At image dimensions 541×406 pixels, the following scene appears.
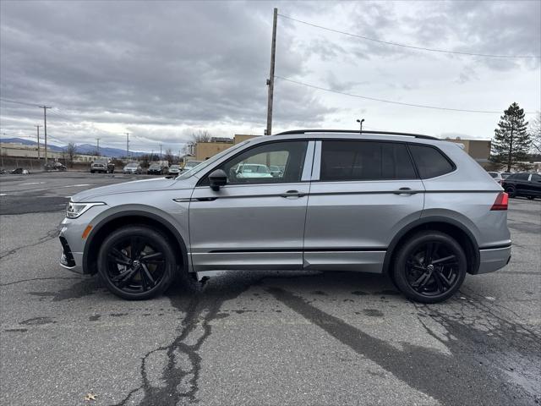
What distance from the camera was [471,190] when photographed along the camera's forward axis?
4.04 m

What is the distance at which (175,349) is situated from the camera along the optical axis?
9.92 ft

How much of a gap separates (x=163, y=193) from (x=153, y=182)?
1.09 feet

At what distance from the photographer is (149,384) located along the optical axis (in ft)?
8.43

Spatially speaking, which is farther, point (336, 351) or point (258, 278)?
point (258, 278)

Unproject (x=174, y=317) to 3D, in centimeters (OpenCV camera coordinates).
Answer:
(-94, 112, 363)

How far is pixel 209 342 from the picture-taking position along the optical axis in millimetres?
3143

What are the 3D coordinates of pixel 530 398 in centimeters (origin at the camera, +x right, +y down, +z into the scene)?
(176, 133, 250)

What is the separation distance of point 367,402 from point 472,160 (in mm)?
3091

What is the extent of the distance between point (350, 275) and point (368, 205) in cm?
152

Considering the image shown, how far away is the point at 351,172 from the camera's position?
405 centimetres

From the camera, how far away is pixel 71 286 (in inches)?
176

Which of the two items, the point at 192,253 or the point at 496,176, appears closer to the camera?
the point at 192,253

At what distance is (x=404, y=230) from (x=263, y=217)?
153cm

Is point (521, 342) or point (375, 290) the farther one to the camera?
point (375, 290)

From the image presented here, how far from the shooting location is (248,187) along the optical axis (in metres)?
3.89

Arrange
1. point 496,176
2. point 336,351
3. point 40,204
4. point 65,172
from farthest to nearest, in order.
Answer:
point 65,172 > point 496,176 > point 40,204 > point 336,351

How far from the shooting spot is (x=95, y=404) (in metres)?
2.35

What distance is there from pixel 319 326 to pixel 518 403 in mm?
1586

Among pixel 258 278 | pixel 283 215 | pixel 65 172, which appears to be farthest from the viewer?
pixel 65 172

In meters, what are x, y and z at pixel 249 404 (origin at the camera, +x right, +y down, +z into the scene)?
(-0.13, 1.30, 2.38)

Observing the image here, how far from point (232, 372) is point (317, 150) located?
2.40 meters

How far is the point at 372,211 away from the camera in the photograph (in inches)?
154
